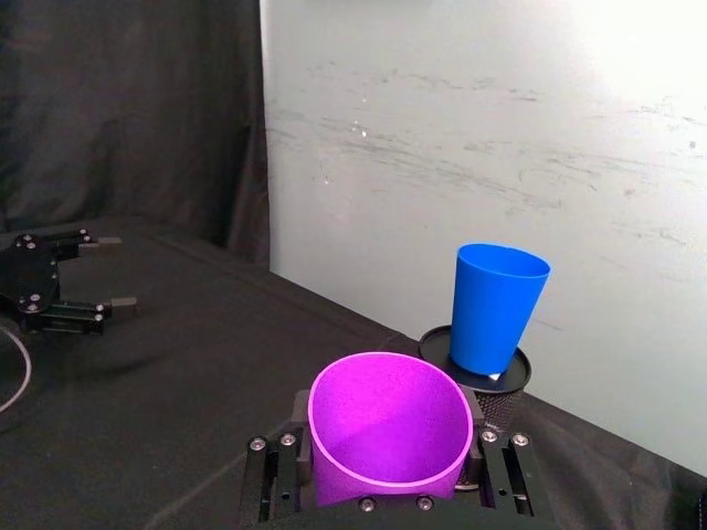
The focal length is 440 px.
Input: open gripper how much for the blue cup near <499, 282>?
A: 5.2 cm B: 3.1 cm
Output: A
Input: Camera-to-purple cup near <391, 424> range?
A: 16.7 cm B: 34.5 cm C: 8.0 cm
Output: A
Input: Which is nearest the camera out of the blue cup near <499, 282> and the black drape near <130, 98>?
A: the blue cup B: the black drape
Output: A
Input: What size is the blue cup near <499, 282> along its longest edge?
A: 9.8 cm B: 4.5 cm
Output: A
